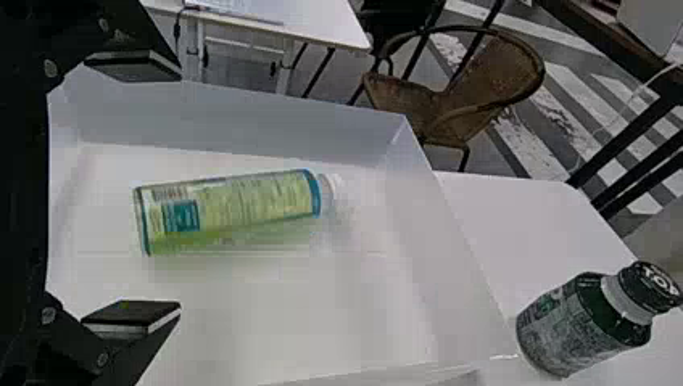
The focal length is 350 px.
How wide must the gripper open to fit around the green bottle (millimeters)? Number only.
54
Nearer to camera: the green bottle, or the translucent bin?
green bottle
I'm wondering how far the translucent bin @ [427, 250] is from the green bottle @ [232, 209]. Report lengths in millimeters. Number only.
183
What's the overall length of the green bottle (millimeters)? Number only.
164
